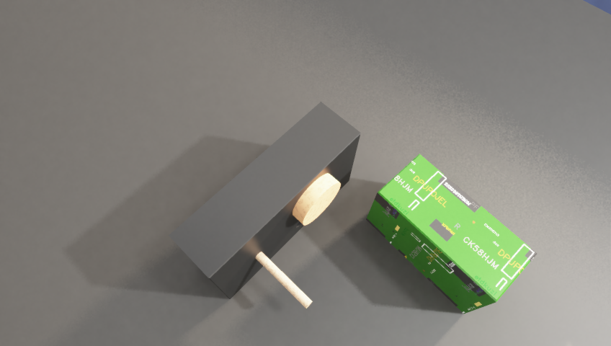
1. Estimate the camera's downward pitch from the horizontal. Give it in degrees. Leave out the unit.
64
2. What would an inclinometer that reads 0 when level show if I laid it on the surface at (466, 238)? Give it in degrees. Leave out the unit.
0
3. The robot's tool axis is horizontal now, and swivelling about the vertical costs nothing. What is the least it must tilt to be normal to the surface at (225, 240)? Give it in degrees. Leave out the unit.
90
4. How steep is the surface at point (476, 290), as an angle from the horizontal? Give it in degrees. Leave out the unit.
90
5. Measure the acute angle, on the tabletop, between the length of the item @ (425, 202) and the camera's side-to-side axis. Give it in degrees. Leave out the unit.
47
